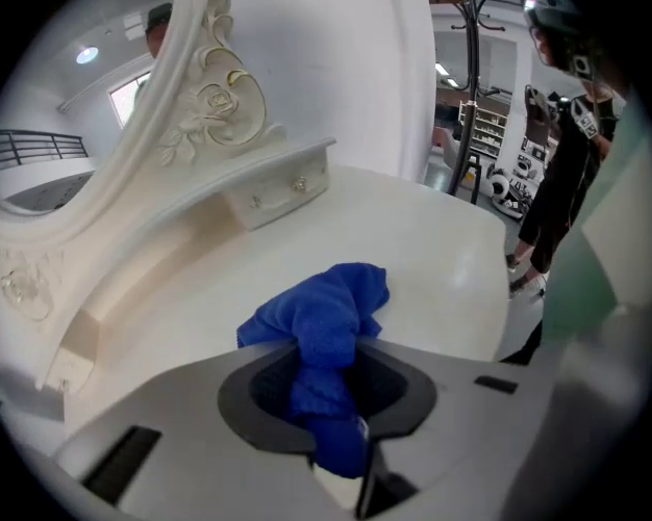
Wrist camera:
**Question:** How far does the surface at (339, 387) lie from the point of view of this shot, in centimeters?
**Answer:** About 7.6 centimeters

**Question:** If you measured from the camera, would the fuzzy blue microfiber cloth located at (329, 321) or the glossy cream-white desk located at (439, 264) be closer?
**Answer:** The fuzzy blue microfiber cloth

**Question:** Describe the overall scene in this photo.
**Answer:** A gripper holds a blue cloth over a cream-white vanity-style table with a small drawer and a carved, ornate mirror frame. In the background, a person in dark clothing stands near a dark coat rack, with shelves and other equipment farther back. A black railing is visible in the mirror at the upper left.

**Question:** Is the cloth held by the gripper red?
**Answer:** No, it's blue.

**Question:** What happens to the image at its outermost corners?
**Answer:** They darken to black.

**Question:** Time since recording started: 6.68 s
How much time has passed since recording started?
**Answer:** 6.68 s

